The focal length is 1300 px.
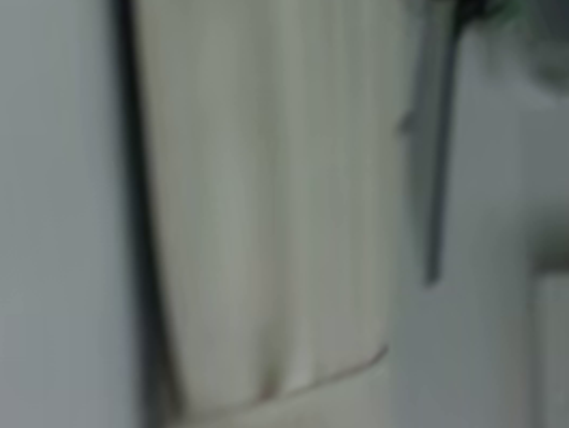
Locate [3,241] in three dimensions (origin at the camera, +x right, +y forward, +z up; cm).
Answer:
(-14.4, 66.4, -1.4)

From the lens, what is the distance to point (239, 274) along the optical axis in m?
0.890

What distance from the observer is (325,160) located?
2.898ft

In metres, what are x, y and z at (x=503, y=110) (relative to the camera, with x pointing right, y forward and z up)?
(0.462, 2.771, 0.219)

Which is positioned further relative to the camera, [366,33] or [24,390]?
[366,33]

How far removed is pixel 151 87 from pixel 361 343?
0.231 meters

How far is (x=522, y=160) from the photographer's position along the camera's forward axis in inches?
109.53

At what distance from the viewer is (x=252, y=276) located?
88.9 centimetres

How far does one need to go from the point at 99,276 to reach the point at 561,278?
2103 millimetres

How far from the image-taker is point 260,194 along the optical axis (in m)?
0.880

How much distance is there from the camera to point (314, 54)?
0.871 meters

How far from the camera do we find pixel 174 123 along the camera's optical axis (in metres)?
0.885

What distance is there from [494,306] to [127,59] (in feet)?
6.797

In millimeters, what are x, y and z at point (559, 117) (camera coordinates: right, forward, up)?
(574, 2750, 203)

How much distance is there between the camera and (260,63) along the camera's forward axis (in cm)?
86.6

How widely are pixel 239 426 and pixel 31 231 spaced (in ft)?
0.869

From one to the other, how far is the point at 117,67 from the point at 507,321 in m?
2.113

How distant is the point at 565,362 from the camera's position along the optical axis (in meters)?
2.821

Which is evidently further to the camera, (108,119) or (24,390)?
(108,119)

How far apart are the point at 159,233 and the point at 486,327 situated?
2.038 metres
